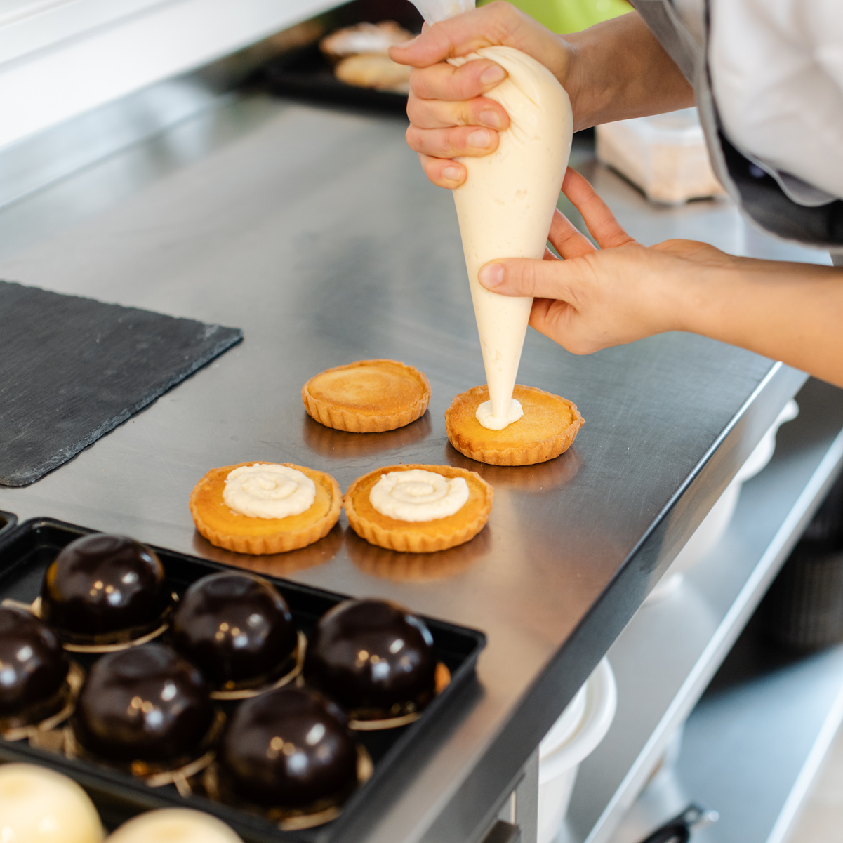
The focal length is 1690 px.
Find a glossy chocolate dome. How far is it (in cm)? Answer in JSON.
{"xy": [142, 707], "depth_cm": 76.0}
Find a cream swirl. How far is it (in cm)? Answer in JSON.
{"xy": [418, 495], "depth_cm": 94.7}
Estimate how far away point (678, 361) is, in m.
1.18
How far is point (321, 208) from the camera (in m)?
1.41
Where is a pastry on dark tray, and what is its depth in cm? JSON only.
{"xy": [288, 759], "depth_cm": 74.6}
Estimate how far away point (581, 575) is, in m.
0.93
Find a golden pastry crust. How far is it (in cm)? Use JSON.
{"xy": [262, 528], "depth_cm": 92.2}
